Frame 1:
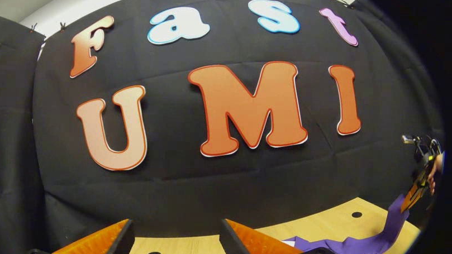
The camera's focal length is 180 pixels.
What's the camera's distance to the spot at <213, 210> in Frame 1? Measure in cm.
62.5
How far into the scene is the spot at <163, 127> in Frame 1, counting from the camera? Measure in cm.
58.3
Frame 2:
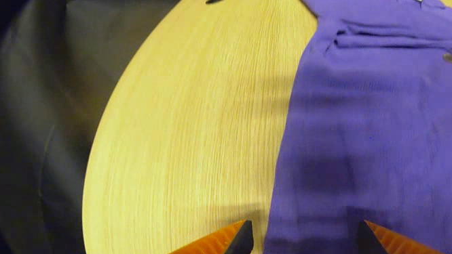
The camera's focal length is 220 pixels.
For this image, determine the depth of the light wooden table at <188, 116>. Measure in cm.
27.6
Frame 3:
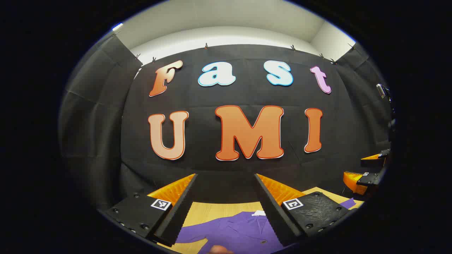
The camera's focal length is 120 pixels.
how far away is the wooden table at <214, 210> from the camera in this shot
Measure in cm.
56.7
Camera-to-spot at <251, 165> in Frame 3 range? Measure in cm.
59.9
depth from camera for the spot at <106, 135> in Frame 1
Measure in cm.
57.0
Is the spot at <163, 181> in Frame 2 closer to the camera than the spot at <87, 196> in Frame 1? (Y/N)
Y
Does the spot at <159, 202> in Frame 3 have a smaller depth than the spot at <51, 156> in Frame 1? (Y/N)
Y
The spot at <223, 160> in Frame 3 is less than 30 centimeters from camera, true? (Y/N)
N
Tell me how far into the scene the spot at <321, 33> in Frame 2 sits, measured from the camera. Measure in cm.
26.4
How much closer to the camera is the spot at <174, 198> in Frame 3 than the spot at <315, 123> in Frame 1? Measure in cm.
53.0
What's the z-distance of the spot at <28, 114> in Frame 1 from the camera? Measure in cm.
47.8
